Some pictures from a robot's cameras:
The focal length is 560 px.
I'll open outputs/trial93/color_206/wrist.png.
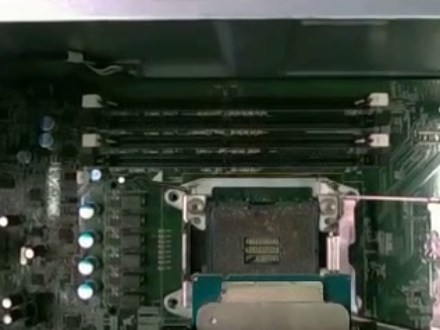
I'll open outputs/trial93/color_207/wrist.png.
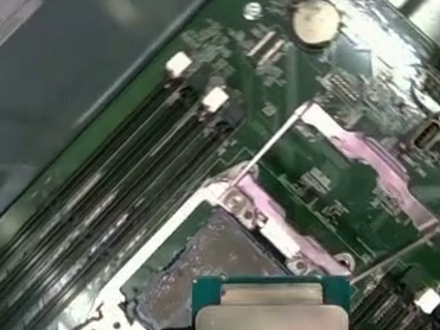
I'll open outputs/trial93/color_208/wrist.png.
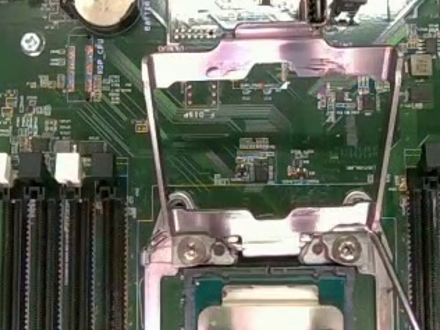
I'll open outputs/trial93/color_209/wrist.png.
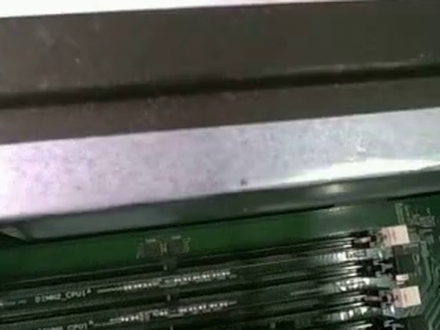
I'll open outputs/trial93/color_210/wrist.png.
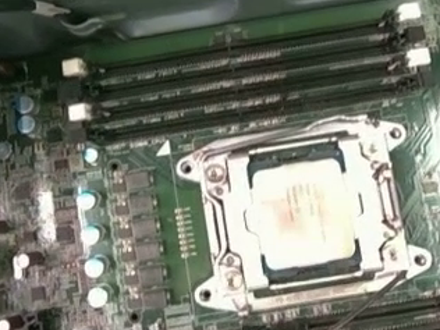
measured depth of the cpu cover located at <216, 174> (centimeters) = 24
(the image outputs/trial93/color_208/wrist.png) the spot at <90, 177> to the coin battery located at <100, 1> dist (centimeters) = 6
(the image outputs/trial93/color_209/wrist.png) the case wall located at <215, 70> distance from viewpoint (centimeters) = 5
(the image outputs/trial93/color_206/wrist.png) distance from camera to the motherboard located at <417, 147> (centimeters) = 29
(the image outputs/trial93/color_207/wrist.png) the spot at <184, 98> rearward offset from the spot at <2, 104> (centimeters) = 6
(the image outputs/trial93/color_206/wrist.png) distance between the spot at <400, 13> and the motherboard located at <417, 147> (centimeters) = 16
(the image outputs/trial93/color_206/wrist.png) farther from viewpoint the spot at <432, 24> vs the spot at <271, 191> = spot at <271, 191>
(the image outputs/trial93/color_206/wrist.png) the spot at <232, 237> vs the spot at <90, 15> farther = spot at <232, 237>
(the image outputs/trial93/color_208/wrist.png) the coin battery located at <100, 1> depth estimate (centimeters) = 17
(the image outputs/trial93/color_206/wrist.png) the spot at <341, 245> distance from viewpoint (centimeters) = 28
